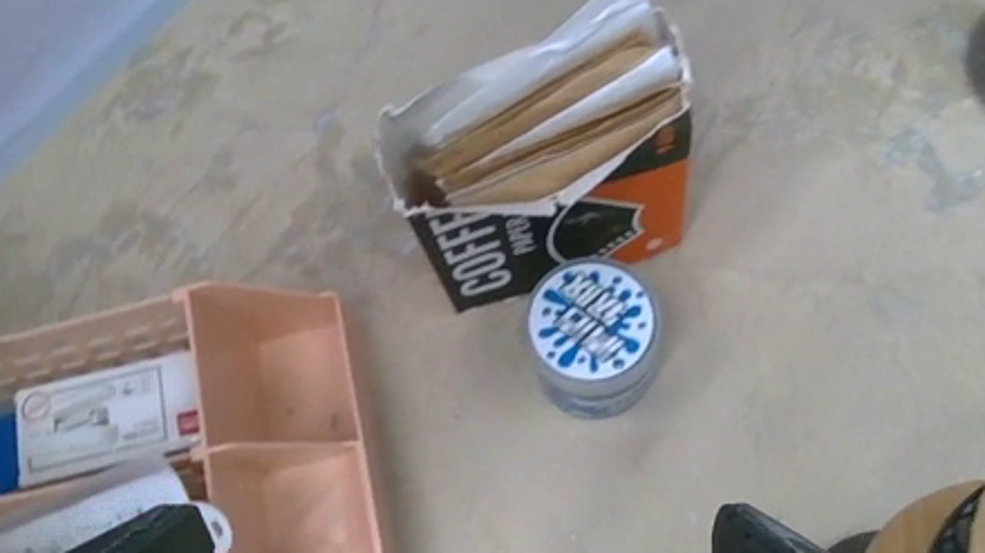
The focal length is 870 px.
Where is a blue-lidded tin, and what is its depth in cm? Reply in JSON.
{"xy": [594, 323], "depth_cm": 41.2}
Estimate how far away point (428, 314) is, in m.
0.498
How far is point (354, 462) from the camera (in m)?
0.450
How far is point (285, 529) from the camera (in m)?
0.447
